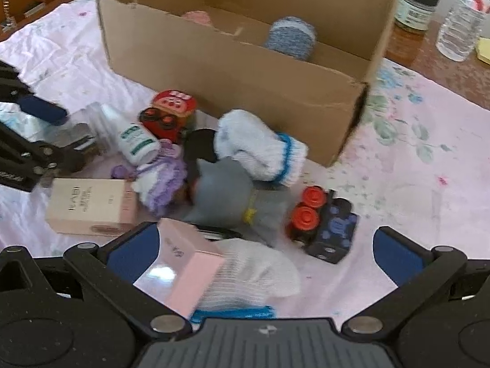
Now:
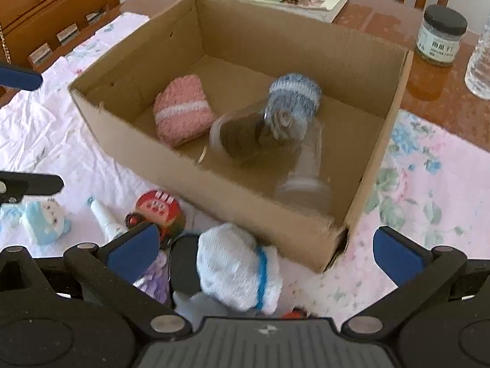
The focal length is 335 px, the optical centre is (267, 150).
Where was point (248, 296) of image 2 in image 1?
[276, 158]
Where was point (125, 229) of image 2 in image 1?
[138, 124]
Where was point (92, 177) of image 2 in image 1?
[99, 91]
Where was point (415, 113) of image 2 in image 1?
[396, 62]
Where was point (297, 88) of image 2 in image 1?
[297, 26]
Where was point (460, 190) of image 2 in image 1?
[441, 118]
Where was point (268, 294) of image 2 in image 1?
[295, 155]
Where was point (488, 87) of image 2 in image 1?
[458, 49]
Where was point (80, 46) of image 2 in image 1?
out of view
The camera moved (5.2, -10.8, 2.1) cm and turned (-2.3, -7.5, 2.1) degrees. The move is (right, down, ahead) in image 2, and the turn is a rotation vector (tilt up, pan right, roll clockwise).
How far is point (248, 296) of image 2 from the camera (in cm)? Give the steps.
In image 1: (276, 158)
Lens distortion: too large to triangulate
Depth by eye ≈ 22.1 cm
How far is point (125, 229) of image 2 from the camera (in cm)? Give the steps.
In image 1: (138, 124)
Lens distortion: too large to triangulate
Depth by eye ≈ 29.2 cm
